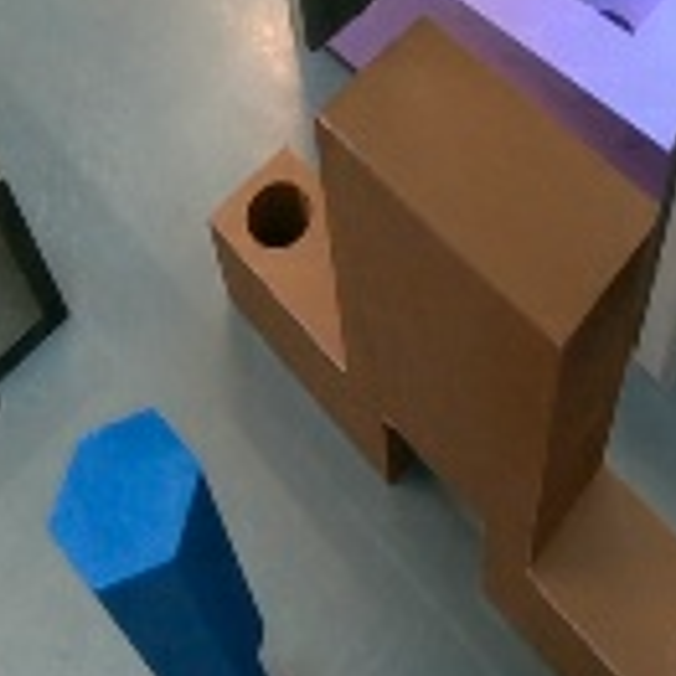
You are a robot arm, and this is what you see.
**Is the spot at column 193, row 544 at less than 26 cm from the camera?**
Yep

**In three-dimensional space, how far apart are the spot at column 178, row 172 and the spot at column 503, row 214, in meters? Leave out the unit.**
0.175

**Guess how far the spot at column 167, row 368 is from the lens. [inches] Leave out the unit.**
10.0

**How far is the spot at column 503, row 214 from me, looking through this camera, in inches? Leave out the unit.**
5.4

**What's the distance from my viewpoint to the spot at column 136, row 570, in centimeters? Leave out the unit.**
11.9

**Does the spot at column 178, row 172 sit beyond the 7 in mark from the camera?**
Yep

